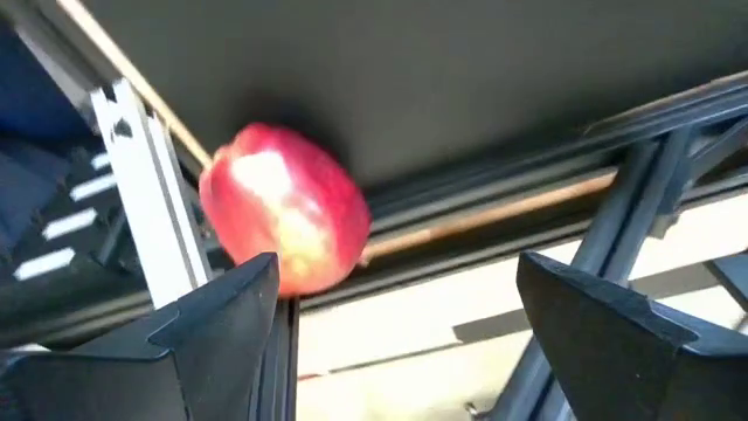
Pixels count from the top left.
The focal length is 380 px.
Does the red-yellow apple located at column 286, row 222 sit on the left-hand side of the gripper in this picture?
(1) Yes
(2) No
(1) Yes
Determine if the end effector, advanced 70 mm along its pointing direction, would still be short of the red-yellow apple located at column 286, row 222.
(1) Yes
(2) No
(2) No
